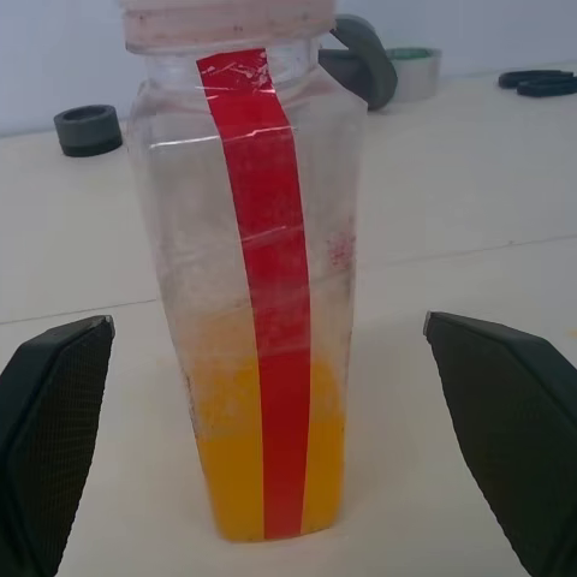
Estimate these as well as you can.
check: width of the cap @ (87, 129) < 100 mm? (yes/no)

yes

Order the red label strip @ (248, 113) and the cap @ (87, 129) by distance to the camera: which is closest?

the red label strip

